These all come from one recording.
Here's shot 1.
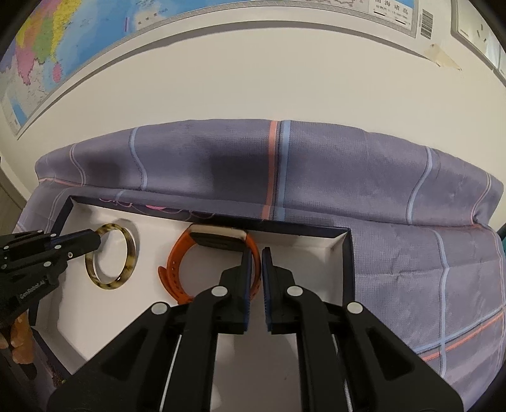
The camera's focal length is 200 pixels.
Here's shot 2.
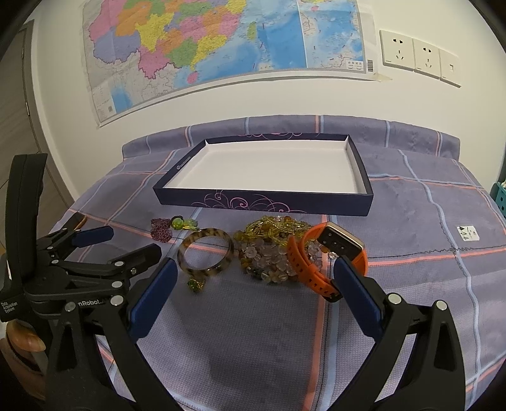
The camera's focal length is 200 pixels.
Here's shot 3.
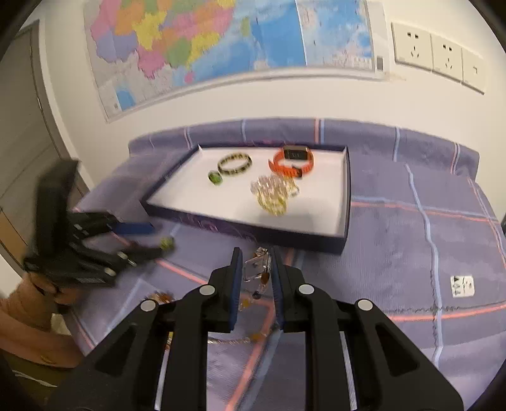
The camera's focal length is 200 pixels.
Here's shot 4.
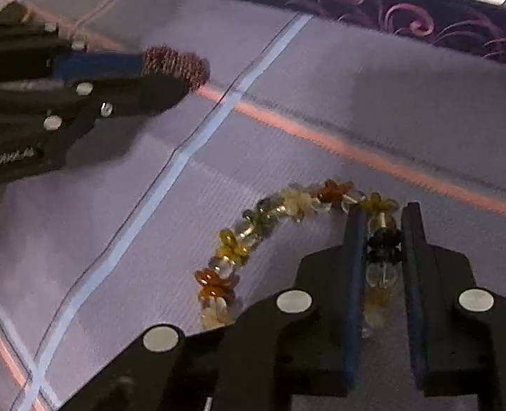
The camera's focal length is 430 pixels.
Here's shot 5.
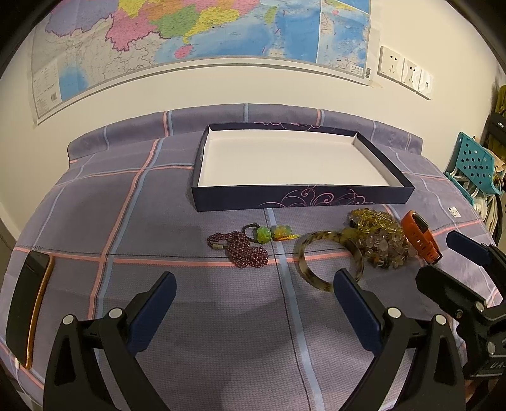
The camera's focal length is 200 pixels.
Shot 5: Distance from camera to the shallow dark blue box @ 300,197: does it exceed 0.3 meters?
no

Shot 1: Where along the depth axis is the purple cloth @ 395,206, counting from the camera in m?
0.180 meters

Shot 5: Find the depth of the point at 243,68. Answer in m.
0.314 meters

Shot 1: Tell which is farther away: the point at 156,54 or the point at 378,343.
the point at 156,54

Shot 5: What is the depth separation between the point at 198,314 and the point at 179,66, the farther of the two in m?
0.160 meters

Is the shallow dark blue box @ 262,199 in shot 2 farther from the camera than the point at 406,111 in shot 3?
no

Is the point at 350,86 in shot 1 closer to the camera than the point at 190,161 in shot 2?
yes

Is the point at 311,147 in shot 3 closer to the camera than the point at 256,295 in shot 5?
no

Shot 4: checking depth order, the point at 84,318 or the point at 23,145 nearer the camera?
the point at 23,145

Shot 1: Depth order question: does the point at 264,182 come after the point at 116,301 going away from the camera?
yes

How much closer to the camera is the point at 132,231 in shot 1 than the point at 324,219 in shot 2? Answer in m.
0.055 meters

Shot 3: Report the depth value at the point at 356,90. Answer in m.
0.294 meters

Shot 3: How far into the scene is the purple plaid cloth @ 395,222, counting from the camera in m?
0.193 meters

